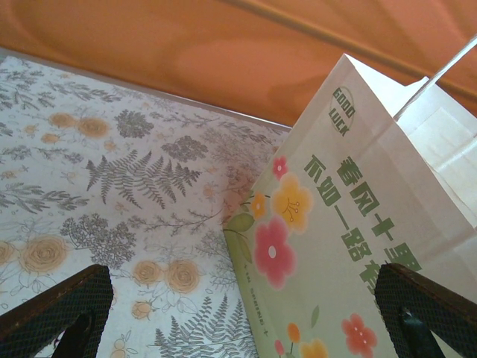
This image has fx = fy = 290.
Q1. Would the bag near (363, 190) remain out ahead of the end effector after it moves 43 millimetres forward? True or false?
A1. True

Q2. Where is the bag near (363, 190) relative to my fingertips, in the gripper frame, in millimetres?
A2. right: 81, down: 22, forward: 100

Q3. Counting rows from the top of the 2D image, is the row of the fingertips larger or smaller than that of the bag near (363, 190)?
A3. Larger

